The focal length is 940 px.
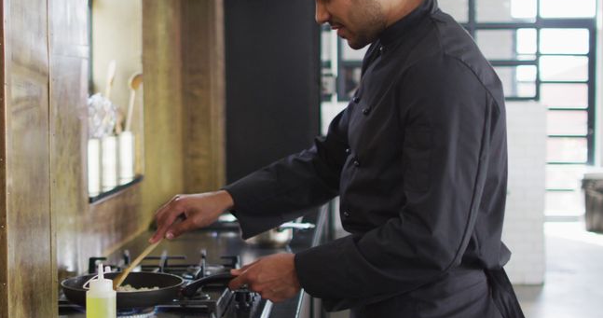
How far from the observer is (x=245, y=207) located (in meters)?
2.34

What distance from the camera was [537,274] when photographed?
284 inches

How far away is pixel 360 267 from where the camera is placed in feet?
5.87

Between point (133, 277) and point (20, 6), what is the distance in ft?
2.61

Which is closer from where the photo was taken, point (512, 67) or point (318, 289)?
point (318, 289)

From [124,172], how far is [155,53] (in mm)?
642

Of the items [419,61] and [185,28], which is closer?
[419,61]

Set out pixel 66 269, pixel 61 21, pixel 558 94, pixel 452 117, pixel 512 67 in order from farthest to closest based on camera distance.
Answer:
1. pixel 558 94
2. pixel 512 67
3. pixel 66 269
4. pixel 61 21
5. pixel 452 117

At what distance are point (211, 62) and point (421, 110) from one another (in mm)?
2888

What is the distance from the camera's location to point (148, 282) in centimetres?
225

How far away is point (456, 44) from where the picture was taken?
1.87m

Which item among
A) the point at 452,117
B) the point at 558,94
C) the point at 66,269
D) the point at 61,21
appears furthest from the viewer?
the point at 558,94

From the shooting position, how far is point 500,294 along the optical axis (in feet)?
6.44

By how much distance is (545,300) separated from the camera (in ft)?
21.8

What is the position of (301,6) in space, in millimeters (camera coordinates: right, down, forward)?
(-1, -780, 4829)

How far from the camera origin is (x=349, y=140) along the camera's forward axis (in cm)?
208

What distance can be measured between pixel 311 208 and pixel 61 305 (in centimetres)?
68

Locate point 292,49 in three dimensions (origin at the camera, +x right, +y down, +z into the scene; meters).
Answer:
(-0.05, -0.56, 4.87)

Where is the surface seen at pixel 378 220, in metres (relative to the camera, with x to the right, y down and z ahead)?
(0.15, 0.12, 1.90)

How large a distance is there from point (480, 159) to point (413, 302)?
1.05ft

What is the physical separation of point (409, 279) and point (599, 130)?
992 centimetres

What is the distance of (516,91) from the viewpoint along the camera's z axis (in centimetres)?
772

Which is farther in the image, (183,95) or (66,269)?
(183,95)
